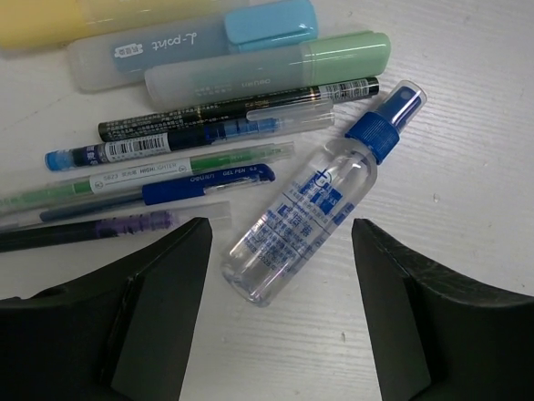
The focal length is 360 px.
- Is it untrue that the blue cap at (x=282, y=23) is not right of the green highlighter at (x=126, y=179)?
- Yes
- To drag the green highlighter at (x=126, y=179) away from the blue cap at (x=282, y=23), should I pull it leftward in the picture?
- Yes
